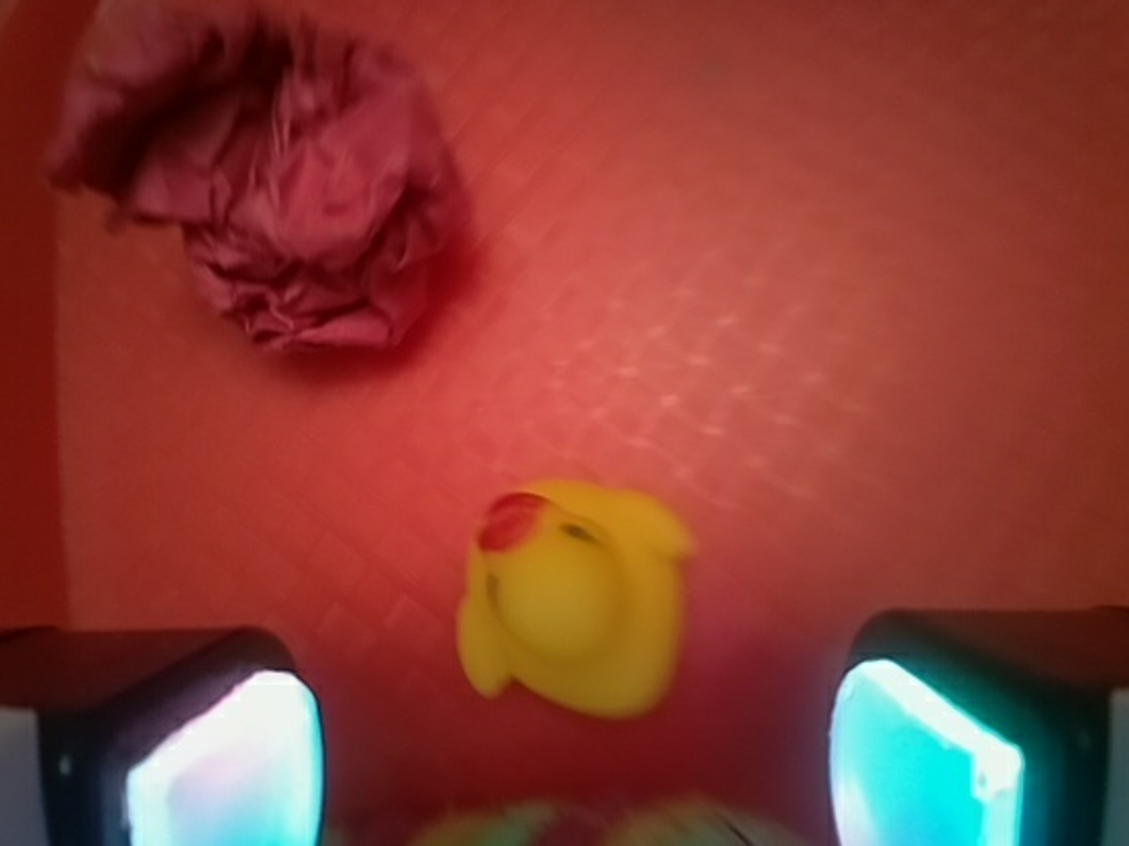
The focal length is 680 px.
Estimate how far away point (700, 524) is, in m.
0.110
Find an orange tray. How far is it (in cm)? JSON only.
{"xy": [909, 241], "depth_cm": 11.4}
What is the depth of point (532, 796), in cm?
10.7
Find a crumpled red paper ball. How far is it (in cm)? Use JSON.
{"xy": [267, 170], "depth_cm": 9.2}
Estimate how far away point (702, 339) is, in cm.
11.4
